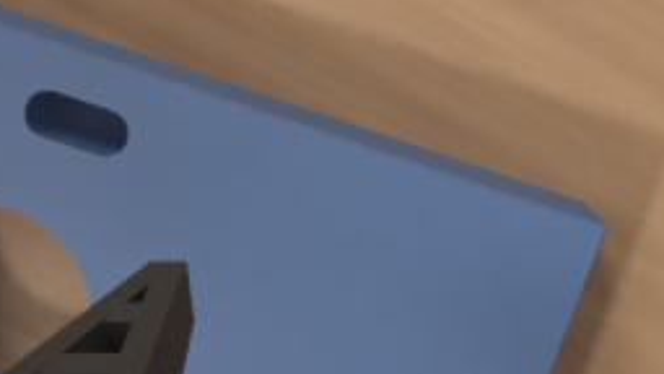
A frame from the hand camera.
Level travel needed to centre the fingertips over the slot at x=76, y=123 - 5.4 centimetres
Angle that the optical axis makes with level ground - 77°
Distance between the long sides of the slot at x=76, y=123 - 0.7 centimetres
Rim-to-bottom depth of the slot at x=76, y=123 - 0.8 centimetres
